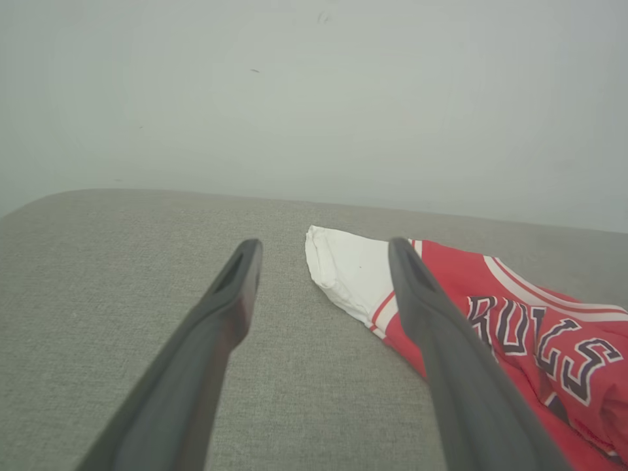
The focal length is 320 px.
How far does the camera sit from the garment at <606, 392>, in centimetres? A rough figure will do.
Maybe 17 cm.
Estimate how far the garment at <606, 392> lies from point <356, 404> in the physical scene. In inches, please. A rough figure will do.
Around 6 in, point to point.
